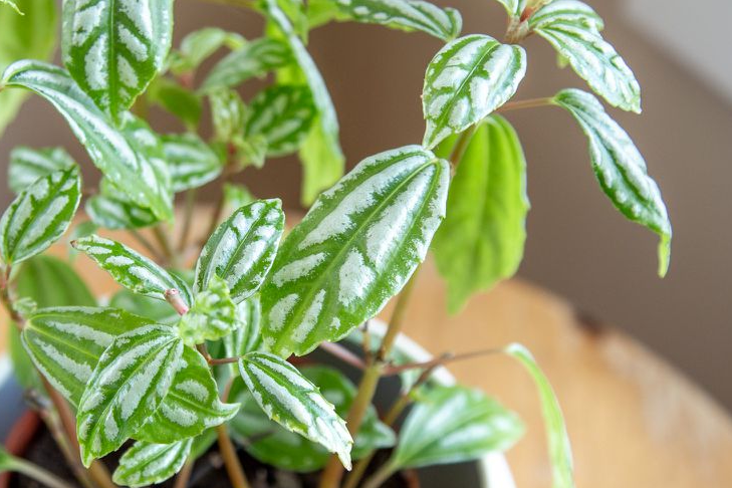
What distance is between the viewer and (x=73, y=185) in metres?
0.47

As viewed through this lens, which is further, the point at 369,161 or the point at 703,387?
the point at 703,387

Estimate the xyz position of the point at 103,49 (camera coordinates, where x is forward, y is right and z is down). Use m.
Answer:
(0.43, -0.08, -0.06)

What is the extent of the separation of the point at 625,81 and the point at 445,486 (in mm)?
259

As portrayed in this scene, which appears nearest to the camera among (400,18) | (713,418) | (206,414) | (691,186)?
(206,414)

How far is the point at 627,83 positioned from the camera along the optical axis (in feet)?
1.42

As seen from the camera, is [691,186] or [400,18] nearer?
[400,18]

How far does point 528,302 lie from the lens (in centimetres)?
93

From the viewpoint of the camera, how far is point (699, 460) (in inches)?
33.0

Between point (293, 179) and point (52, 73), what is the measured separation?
1.14 m

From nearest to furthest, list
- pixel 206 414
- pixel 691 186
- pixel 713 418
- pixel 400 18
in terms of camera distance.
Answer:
pixel 206 414 → pixel 400 18 → pixel 713 418 → pixel 691 186

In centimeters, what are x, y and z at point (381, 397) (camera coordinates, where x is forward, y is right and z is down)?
(66, 1, 7)

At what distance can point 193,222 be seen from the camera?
3.14 feet

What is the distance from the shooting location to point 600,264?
4.17ft

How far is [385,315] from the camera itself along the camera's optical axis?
0.86 meters

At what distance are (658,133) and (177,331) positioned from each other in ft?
2.69

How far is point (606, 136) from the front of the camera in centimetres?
45

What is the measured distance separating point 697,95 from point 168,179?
70cm

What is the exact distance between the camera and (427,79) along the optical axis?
0.41 m

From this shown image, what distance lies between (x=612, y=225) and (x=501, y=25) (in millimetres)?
204

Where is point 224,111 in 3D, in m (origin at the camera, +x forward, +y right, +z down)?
(0.55, -0.06, -0.05)

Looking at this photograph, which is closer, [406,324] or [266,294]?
[266,294]

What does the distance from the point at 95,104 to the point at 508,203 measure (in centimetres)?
18
